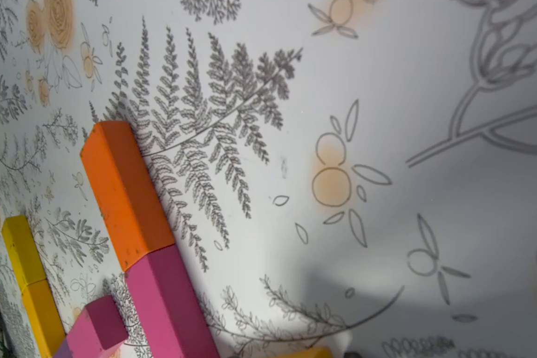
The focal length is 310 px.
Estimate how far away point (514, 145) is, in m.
0.06
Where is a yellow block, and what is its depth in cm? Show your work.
Location: (17, 231)
Endpoints: (11, 217), (33, 282)
Size in pixels = sqrt((33 - 11)^2 + (282 - 217)^2) = 69 px
True size ≈ 5.7 cm
Depth = focal length * true size / size in pixels = 310 * 5.7 / 69 = 25.6 cm
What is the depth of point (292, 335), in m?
0.11
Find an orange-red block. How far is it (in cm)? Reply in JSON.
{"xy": [119, 179], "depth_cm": 13.2}
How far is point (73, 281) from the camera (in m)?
0.23
